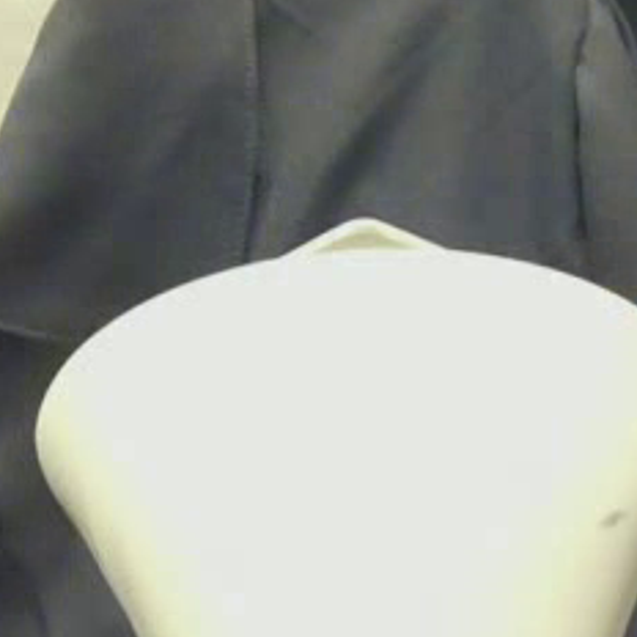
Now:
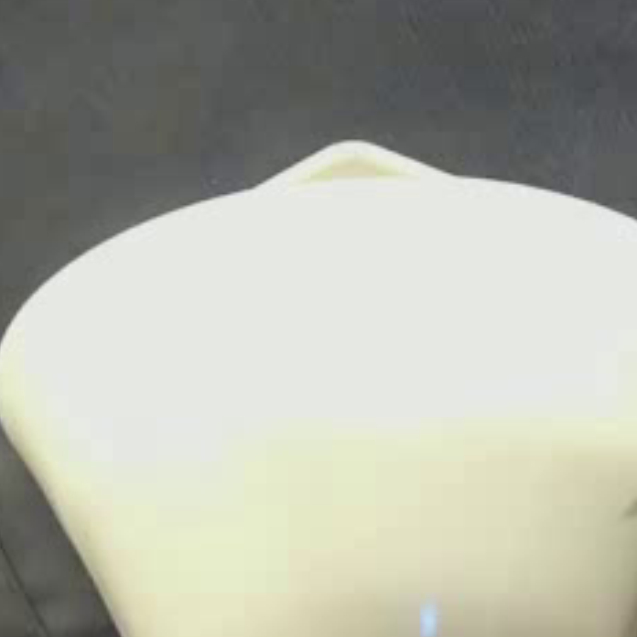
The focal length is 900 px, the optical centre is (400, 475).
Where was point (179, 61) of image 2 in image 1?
out of view
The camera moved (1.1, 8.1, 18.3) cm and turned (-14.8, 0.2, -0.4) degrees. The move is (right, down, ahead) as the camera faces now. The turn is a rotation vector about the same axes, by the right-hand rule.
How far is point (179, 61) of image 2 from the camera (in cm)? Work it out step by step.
Match in image 1: out of view, so can't triangulate
Depth ≈ 10.9 cm
